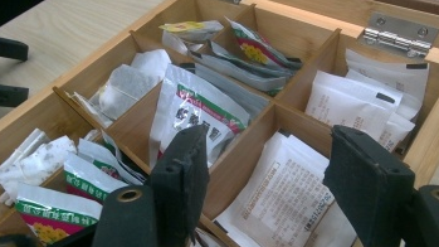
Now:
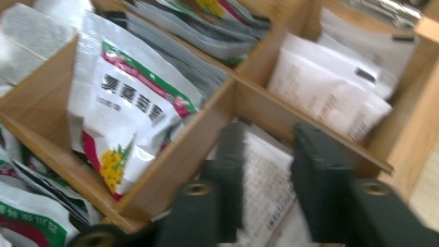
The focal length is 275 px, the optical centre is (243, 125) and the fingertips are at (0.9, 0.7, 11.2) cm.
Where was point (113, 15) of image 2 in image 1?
[185, 66]
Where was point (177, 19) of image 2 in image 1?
[231, 64]
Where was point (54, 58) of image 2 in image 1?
[144, 98]
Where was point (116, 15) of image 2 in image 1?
[187, 66]
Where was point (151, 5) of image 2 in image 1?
[213, 56]
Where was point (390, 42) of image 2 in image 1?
[406, 70]
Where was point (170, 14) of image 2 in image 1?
[226, 61]
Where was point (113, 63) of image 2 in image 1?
[185, 99]
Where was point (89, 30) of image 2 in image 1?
[169, 77]
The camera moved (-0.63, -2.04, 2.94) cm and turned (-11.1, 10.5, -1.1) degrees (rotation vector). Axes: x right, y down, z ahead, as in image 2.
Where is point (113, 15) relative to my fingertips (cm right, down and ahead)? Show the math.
In image 1: (185, 66)
Lens distortion: small
Without the rotation = (185, 66) rotated by (11.1, -10.5, 1.1) degrees = (125, 0)
Disparity in y = 0 - 15 = -15 px
Pixels from centre = 0 - 125 = -125 px
Depth = (focal length · move down - pixels from centre · move ahead) / disparity = (275 · (-2.04) - (-125) · 2.94) / (-15) = (-561 - (-367.5)) / (-15) = -193.5 / (-15) = 12.9 cm
Right of the camera = (x - centre x) · depth / focal length = (113 - 243) · 12.9 / 275 = -6.1 cm
Down from the camera = (y - centre y) · depth / focal length = (15 - 125) · 12.9 / 275 = -5.2 cm
Offset = (right, down, depth) - fingertips = (-6.1, -5.2, 12.9) - (0.9, 0.7, 11.2) = (-7.0, -5.9, 1.7) cm
Between the fingers? no
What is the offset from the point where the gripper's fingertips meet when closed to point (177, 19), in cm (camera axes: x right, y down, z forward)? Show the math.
In image 1: (231, 64)
Lens distortion: small, but there's too little parallax to triangulate reliably
Depth by eye ≈ 12.0 cm
Right of the camera = (x - centre x) · depth / focal length = (177 - 243) · 12.0 / 275 = -2.9 cm
Down from the camera = (y - centre y) · depth / focal length = (19 - 125) · 12.0 / 275 = -4.6 cm
Offset = (right, down, depth) - fingertips = (-2.9, -4.6, 12.0) - (0.9, 0.7, 11.2) = (-3.8, -5.3, 0.8) cm
Between the fingers? no
